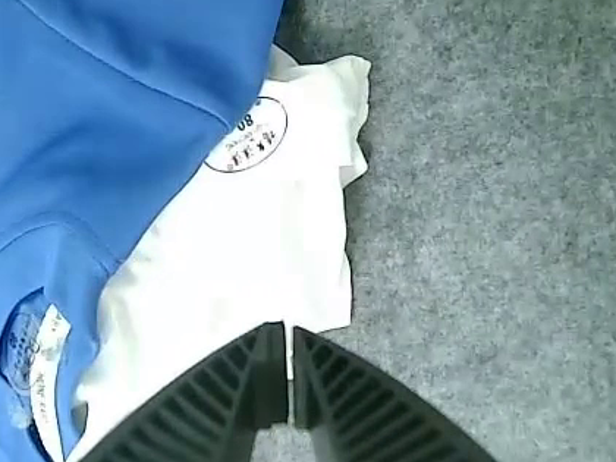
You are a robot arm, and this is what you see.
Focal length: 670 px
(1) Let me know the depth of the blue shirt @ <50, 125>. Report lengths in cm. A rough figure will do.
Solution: 22 centimetres
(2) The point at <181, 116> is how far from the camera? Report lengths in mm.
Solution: 216 millimetres
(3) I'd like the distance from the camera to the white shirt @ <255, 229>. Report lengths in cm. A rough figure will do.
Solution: 22 centimetres
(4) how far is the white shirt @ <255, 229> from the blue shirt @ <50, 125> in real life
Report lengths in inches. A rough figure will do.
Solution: 3 inches
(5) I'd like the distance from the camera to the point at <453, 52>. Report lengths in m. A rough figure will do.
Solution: 0.23 metres
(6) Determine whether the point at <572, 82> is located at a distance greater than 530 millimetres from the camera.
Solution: No
